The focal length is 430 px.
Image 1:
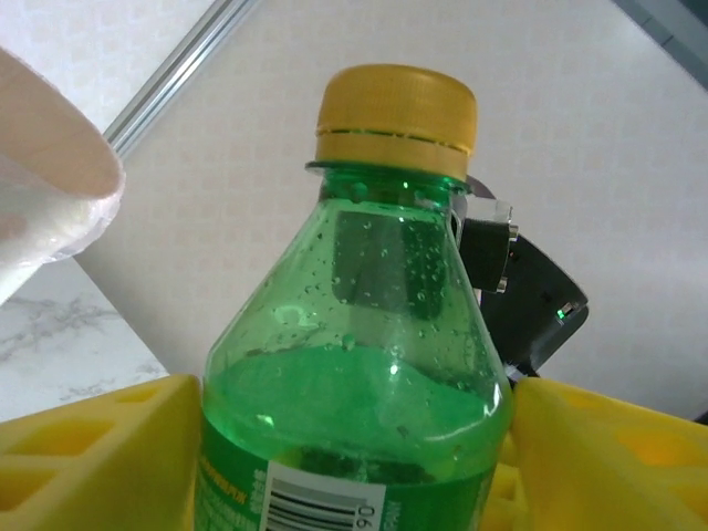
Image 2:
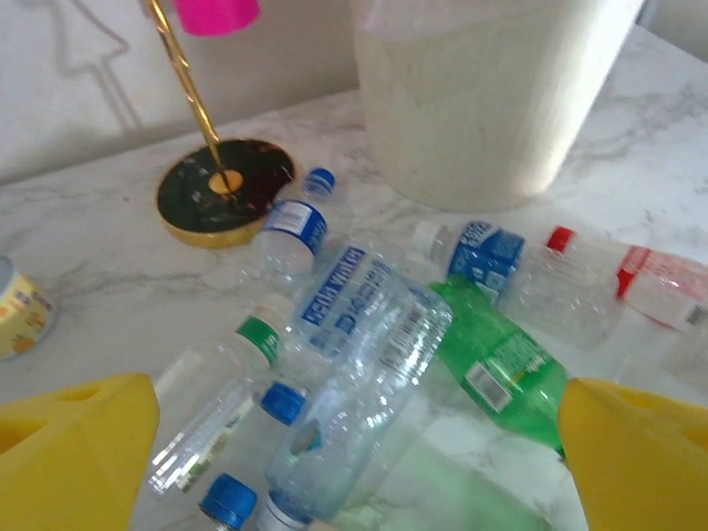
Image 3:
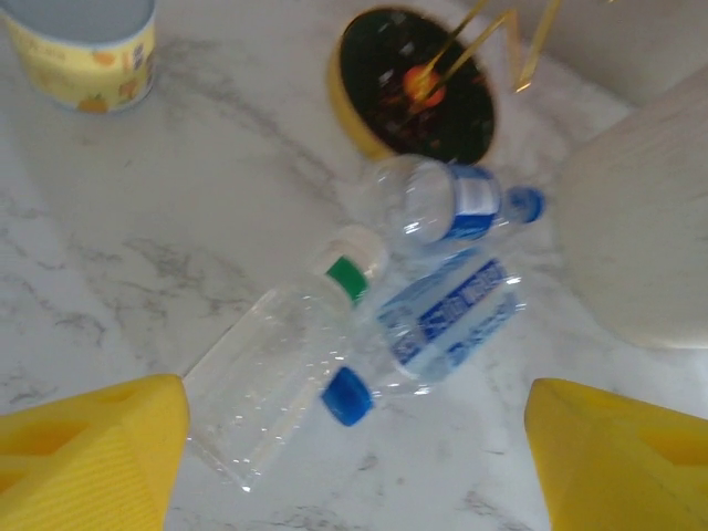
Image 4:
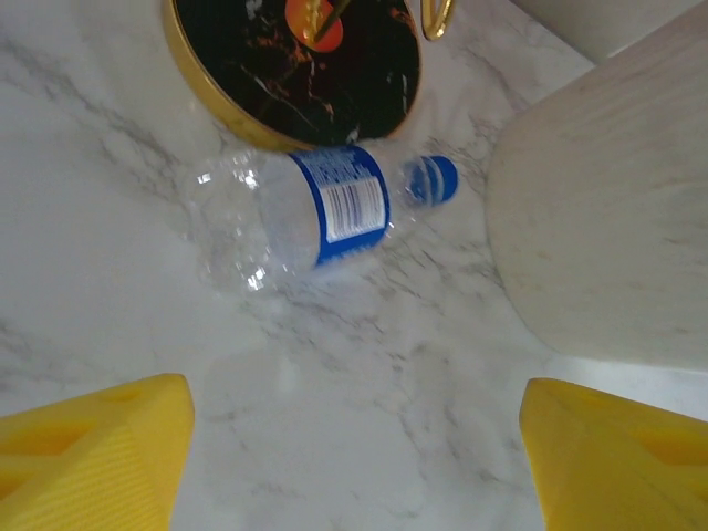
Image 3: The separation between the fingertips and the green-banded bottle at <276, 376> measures 13 centimeters.
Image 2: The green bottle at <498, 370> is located 22 centimeters from the end effector's fingertips.
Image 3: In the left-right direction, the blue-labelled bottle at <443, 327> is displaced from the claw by 5 centimeters to the right.
